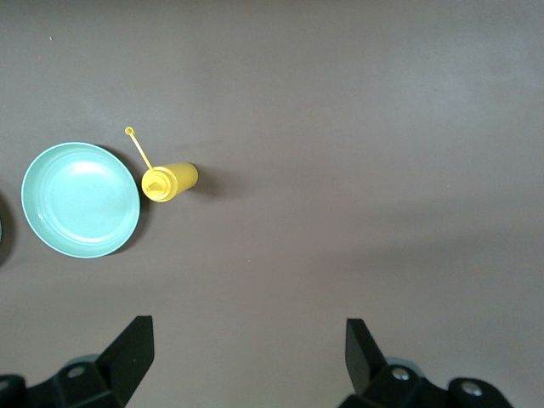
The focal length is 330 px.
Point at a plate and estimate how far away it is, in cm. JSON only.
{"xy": [80, 197], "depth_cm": 57.1}
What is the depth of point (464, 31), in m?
0.54
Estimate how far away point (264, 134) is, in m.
0.56
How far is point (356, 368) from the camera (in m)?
0.13
